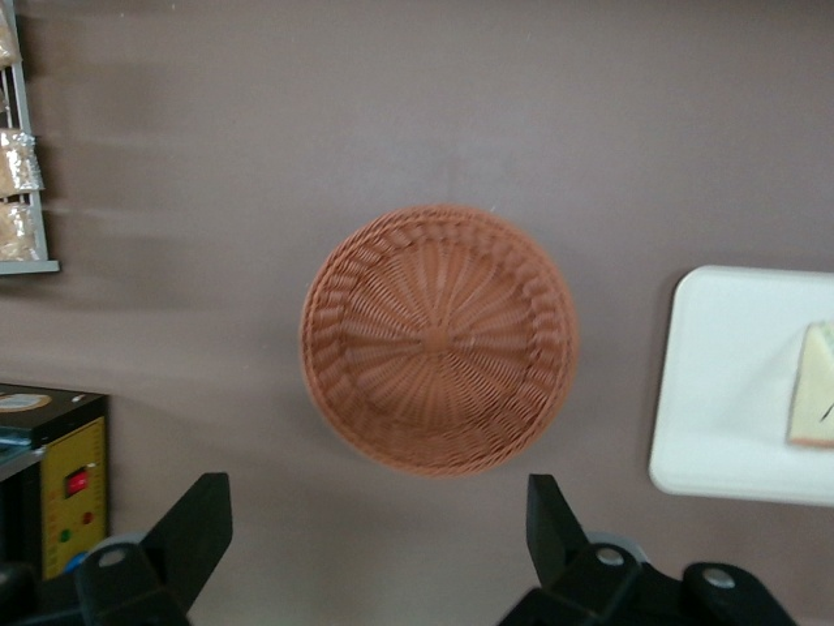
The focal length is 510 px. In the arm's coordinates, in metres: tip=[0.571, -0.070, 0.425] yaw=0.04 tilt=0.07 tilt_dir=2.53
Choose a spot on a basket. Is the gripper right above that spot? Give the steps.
Basket: pixel (441, 335)
Going straight down, the gripper lands at: (428, 320)
Error right in the image ≈ 0.014 m
Error up in the image ≈ -0.018 m
Image right, in the arm's axes = (cos(yaw), sin(yaw)) = (cos(0.04), sin(0.04)) = (0.999, 0.040)
Image up, in the arm's axes = (-sin(yaw), cos(yaw)) = (-0.040, 0.999)
Move = error right × image right + error up × image up = 0.014 × (0.999, 0.040) + (-0.018) × (-0.040, 0.999) = (0.015, -0.017) m
Goal = tip + move = (0.571, -0.070) + (0.015, -0.017) = (0.586, -0.087) m
Distance to move = √(0.015² + (-0.017)²) = 0.023 m
Lined up (within 0.02 m)? 0.023 ≥ 0.02, so no
